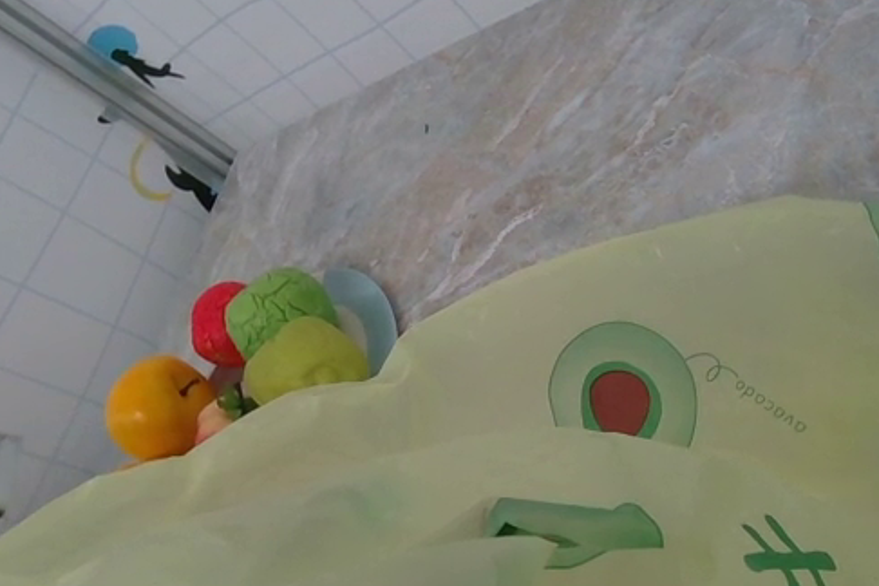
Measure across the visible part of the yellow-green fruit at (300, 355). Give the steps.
Real size ≈ 6.7 cm
Endpoints: (245, 369), (354, 343)
Size in pixels = √((354 - 245)² + (369 - 343)²) = 112 px
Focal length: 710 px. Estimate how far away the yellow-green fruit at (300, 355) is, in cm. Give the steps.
Depth = focal length · real size / size in pixels = 710 · 6.7 / 112 = 42.5 cm
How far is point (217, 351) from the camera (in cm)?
52.5
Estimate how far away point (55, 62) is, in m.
0.727
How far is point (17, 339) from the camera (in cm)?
70.9
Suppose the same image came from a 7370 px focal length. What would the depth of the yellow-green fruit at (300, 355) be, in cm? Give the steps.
Depth = focal length · real size / size in pixels = 7370 · 6.7 / 112 = 440.9 cm
